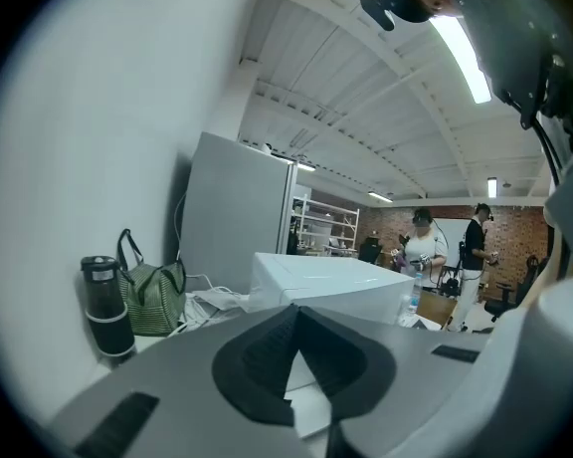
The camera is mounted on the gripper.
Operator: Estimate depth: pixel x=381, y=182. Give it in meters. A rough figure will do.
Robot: Roughly 4.1m.
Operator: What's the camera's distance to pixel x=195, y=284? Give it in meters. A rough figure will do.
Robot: Close to 0.6m.
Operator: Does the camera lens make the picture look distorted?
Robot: Yes, a strong fisheye effect.
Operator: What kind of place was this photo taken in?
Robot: It is a large indoor workspace with a white ceiling and a brick wall at the back.
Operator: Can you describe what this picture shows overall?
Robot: A wide-angle view from a gripper looks across a large room, with its dark jaws at the bottom of the picture. On the left, a dark bottle and a green bag stand by a white wall, with a large grey panel and a white box-like object further along. In the background, two people stand near a brick wall, with white shelving nearby.
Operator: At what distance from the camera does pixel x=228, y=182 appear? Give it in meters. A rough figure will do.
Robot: Pixel x=228, y=182 sits about 0.7m away.
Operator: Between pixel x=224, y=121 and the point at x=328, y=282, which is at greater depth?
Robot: Pixel x=224, y=121, I'd say.
